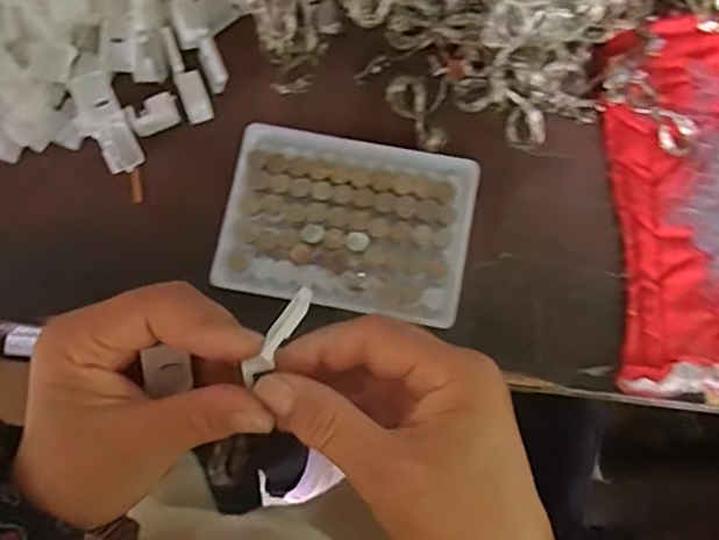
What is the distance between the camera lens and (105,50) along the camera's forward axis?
37.2cm

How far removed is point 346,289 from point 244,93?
0.132 meters

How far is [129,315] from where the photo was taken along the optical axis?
251 mm

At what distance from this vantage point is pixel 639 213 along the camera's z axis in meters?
0.359

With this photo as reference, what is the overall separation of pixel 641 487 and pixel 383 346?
2.878 feet

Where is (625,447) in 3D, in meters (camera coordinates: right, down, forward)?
(0.407, 0.271, 1.014)

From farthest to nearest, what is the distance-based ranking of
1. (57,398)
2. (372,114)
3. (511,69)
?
1. (372,114)
2. (511,69)
3. (57,398)

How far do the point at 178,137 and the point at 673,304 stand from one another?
287mm

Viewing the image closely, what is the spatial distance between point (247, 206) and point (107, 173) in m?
0.085

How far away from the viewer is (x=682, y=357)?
0.344m

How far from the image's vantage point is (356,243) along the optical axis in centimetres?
35.2

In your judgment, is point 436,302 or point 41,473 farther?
point 436,302

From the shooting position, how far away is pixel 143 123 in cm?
37.1

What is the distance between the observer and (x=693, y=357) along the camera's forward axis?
344 mm

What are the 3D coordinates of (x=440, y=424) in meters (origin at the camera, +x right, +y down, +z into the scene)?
(0.029, 0.055, 0.236)

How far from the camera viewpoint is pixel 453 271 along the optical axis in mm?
354

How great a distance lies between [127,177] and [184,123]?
0.148 ft

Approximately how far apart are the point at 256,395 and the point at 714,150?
286mm

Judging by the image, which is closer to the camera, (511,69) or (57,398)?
(57,398)

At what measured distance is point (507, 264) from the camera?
366 millimetres

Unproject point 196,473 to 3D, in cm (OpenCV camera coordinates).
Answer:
(-11.4, 14.2, 46.3)

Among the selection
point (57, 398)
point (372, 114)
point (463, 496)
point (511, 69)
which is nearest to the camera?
point (463, 496)

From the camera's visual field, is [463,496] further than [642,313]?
No
